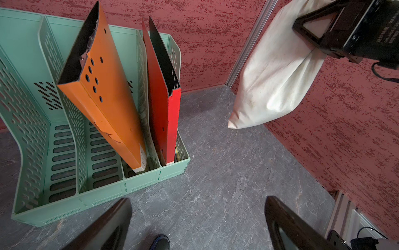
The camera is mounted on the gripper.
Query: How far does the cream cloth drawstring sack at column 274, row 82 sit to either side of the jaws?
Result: Probably 136 millimeters to the right.
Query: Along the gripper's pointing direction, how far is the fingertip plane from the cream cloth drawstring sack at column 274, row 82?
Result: Something like 190 millimeters.
